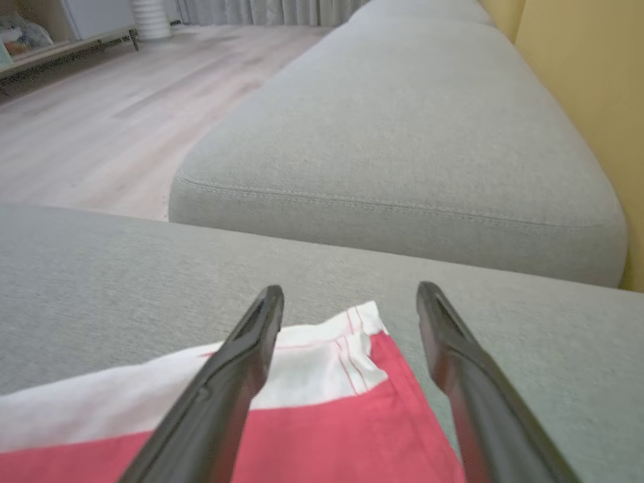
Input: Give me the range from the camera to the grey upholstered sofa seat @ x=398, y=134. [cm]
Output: 41.7 cm
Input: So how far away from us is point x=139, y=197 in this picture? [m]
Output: 1.051 m
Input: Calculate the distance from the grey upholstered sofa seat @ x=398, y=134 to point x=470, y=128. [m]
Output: 0.098 m
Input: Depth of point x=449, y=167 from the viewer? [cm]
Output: 37.1 cm
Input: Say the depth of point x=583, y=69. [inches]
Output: 21.6 in
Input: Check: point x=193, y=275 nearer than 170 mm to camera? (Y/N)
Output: N
